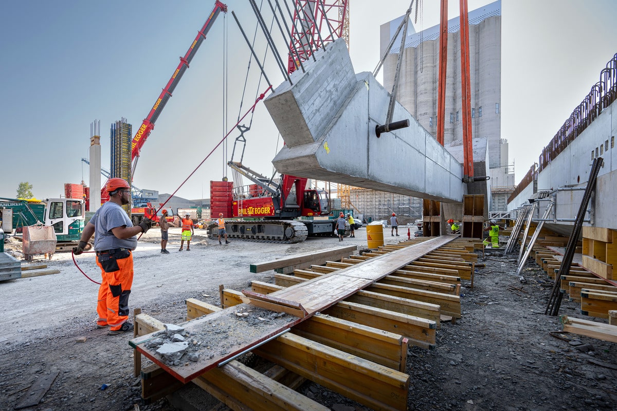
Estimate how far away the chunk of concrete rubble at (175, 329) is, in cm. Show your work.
Edges: (165, 328), (184, 328)
Actual size ≈ 13.7 cm
Apparent size = 184 - 165 = 19 px
Focal length ≈ 280 px
Depth = focal length * actual size / apparent size = 280 * 13.7 / 19 = 201.9 cm
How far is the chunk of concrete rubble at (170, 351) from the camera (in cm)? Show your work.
Edges: (155, 350), (187, 349)
Actual size ≈ 19.2 cm
Apparent size = sqrt((187 - 155)^2 + (350 - 349)^2) = 32 px
Depth = focal length * actual size / apparent size = 280 * 19.2 / 32 = 168.0 cm
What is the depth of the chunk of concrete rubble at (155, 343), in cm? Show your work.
Edges: (145, 346), (162, 340)
Actual size ≈ 12.2 cm
Apparent size = sqrt((162 - 145)^2 + (346 - 340)^2) = 18 px
Depth = focal length * actual size / apparent size = 280 * 12.2 / 18 = 189.8 cm
